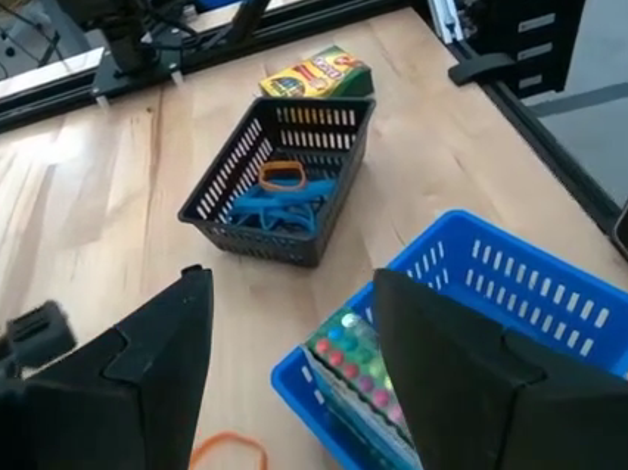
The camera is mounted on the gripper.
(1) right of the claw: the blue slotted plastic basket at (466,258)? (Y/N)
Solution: Y
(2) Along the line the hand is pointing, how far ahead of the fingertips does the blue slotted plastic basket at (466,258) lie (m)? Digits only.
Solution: 0.172
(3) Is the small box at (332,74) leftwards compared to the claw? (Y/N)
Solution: N
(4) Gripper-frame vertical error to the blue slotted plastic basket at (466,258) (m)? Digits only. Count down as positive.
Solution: 0.074
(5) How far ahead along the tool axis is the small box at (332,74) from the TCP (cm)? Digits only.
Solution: 40.7
